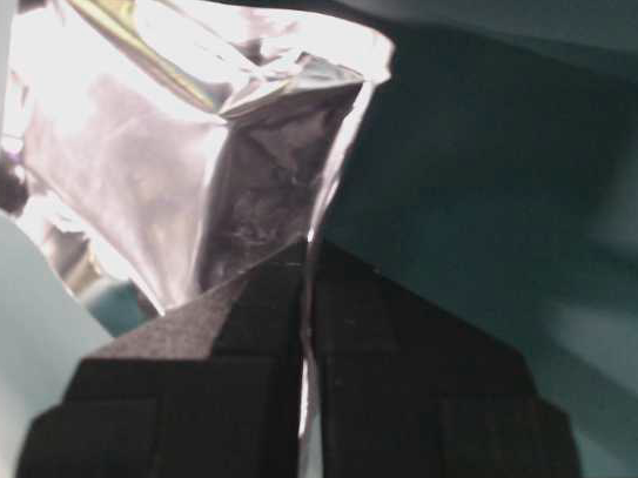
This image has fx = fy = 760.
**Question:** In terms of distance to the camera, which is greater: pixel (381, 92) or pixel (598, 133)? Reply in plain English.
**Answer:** Pixel (381, 92) is farther.

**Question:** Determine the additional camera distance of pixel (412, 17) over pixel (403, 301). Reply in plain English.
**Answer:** Around 49 mm deeper.

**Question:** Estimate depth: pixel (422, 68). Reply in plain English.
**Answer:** 162 mm or so.

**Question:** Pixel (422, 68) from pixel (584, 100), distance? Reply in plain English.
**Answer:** About 36 mm apart.

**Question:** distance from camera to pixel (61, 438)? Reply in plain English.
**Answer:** It's 79 mm away.

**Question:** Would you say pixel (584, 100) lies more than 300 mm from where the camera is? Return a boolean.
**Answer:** false

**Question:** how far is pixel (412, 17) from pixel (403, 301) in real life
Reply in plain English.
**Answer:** It's about 74 mm.

